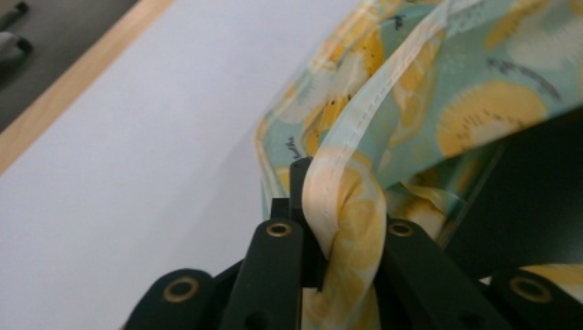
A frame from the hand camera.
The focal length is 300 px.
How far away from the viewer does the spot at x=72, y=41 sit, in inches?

50.0

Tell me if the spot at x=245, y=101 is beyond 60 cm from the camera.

no

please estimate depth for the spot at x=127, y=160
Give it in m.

0.240

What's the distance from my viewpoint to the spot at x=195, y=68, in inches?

10.6

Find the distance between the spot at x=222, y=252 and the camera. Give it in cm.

19.3

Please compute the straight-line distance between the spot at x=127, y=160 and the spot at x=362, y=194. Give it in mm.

221

